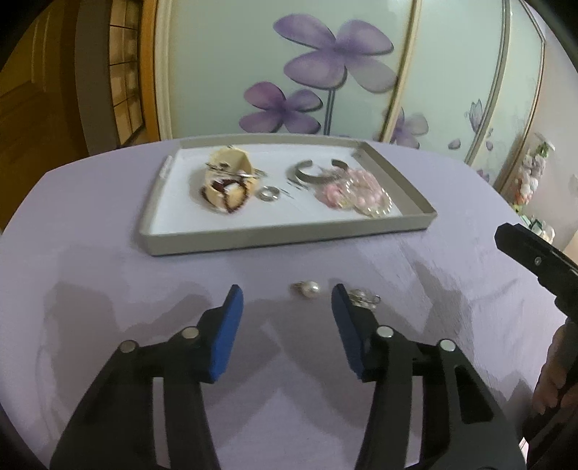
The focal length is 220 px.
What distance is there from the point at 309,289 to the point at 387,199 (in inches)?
6.49

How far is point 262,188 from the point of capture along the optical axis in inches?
9.53

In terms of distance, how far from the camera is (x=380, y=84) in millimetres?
618

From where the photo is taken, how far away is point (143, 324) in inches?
4.78

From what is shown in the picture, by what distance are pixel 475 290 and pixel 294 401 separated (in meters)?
0.218

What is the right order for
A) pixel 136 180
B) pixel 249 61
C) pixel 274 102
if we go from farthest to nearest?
pixel 274 102 > pixel 249 61 > pixel 136 180

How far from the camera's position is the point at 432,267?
7.53 inches

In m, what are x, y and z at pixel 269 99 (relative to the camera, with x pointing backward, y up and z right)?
(-0.607, 0.433, -0.059)

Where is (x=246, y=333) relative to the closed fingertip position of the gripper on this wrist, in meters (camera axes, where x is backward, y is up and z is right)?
(-0.002, -0.028, -0.027)

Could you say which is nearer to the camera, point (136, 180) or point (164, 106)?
point (136, 180)

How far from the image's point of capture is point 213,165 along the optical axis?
22.0 centimetres

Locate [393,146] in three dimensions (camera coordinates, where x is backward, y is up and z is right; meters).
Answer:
(-0.438, 0.203, 0.241)

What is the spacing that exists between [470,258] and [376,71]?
71.6cm

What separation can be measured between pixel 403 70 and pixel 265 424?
965mm

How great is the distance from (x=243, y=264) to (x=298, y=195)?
109mm

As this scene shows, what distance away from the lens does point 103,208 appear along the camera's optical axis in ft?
0.635

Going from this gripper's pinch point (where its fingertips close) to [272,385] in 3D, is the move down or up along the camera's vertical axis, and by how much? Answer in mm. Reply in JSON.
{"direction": "down", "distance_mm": 55}

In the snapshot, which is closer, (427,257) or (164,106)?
(427,257)

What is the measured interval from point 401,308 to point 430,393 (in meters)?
0.114

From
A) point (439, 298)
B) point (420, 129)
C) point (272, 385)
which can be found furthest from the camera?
point (420, 129)

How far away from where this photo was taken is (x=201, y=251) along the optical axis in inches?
6.82

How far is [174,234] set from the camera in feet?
0.491

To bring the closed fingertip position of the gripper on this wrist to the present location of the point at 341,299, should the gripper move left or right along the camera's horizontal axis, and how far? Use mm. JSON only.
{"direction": "right", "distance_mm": 25}

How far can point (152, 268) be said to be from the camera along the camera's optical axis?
0.507 feet

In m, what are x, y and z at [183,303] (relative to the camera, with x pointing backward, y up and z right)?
(-0.140, -0.048, -0.074)

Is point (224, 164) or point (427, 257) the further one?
point (224, 164)

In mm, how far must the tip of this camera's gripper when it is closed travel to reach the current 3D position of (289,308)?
25
